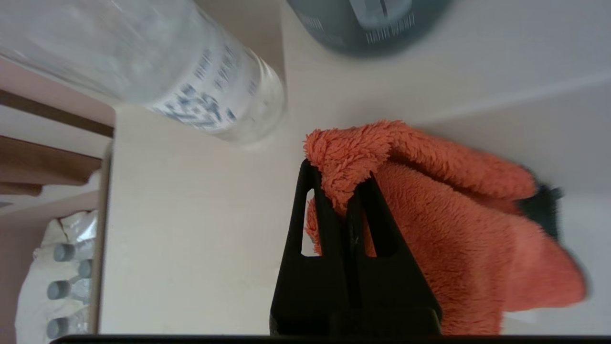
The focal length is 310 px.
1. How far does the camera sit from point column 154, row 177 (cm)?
Roughly 28.8 centimeters.
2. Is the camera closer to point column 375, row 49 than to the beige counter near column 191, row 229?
Yes
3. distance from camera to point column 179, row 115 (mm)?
Looks like 189 millimeters.
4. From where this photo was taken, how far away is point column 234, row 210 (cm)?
Looks like 24.3 centimeters.
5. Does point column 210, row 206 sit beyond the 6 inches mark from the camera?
Yes
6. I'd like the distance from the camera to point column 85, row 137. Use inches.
The camera is 15.7 inches from point column 85, row 137.
